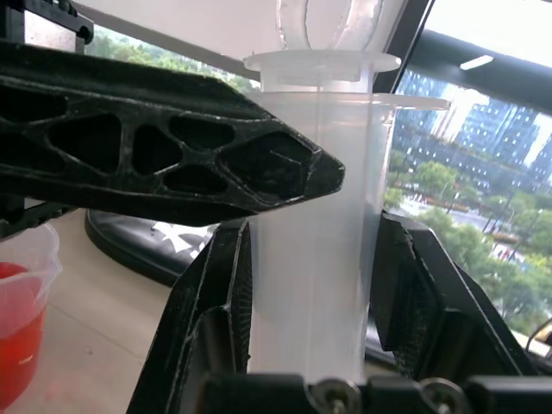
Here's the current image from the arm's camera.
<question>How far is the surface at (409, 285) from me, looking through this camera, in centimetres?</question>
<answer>Approx. 7.3 centimetres</answer>
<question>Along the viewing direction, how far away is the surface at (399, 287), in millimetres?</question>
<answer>Approx. 75 millimetres</answer>
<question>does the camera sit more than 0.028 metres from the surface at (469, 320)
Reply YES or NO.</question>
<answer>YES</answer>
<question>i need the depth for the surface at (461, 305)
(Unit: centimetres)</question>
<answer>Approx. 6.0 centimetres</answer>
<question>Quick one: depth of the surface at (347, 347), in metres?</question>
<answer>Approx. 0.099 metres</answer>
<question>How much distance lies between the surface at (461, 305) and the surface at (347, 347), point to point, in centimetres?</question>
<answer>Approx. 4.6 centimetres</answer>
